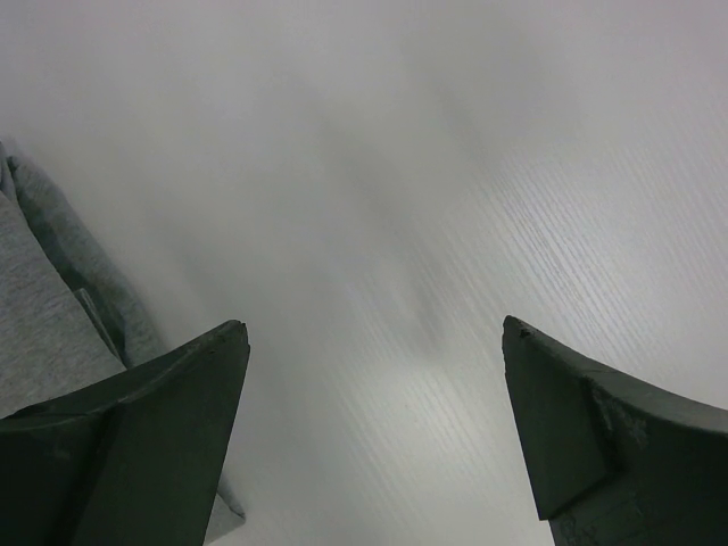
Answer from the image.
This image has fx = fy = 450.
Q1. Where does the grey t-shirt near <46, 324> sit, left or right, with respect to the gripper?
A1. left

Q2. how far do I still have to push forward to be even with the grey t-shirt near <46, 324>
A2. 2.8 centimetres

